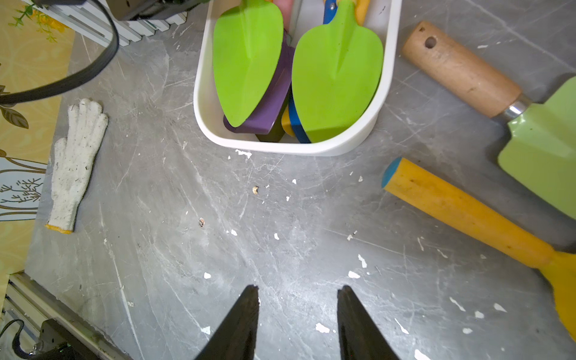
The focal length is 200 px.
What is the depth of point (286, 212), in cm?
20.7
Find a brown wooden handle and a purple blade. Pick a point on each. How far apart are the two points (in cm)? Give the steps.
Brown wooden handle: pixel (461, 68), depth ≈ 13.7 cm
Purple blade: pixel (274, 100), depth ≈ 17.7 cm
Offset across the image ≈ 13.0 cm
Depth offset = 17.7 − 13.7 = 4.0 cm
Straight-line distance = √(offset across the image² + depth offset²) = √(13.0² + 4.0²) = 13.6 cm
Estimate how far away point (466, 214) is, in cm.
13.1
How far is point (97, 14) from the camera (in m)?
0.309
